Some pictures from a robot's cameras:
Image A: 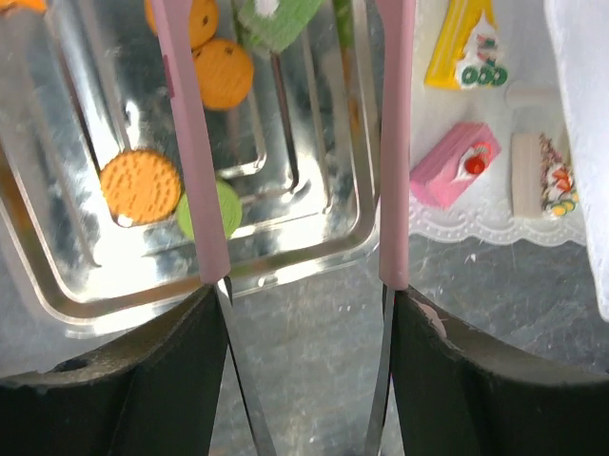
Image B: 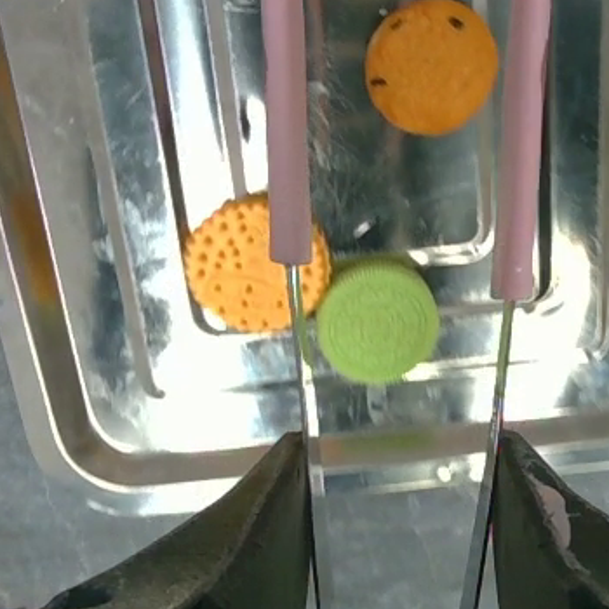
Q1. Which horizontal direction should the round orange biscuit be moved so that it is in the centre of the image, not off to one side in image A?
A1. right

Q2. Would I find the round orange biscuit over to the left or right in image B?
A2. right

